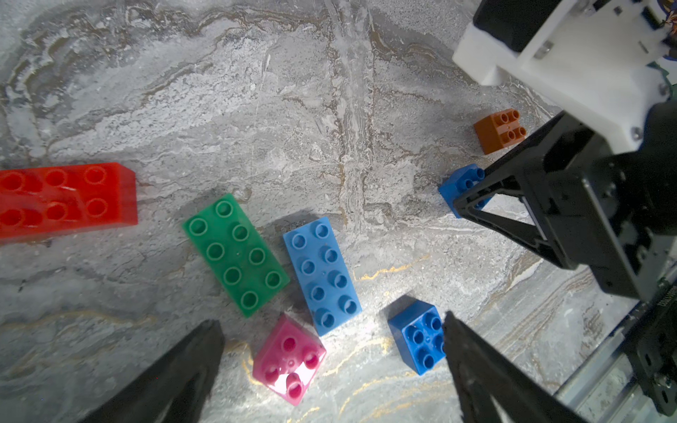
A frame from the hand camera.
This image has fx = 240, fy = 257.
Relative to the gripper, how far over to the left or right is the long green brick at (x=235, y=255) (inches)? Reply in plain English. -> Relative to the jaws, the side-to-side position of the long green brick at (x=235, y=255) is 2.3 inches left.
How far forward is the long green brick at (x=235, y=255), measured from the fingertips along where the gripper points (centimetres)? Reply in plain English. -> Along the gripper's pointing direction, the long green brick at (x=235, y=255) lies ahead of the fingertips by 4.8 centimetres.
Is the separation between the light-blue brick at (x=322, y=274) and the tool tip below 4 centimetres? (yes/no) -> No
